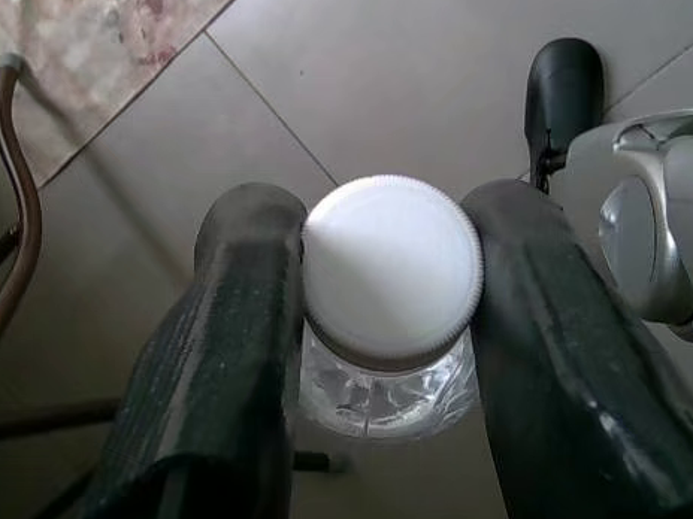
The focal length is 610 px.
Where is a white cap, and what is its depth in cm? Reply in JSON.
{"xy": [393, 254], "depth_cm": 8.4}
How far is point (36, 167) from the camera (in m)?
0.770
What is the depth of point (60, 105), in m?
0.745
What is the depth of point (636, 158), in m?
0.259
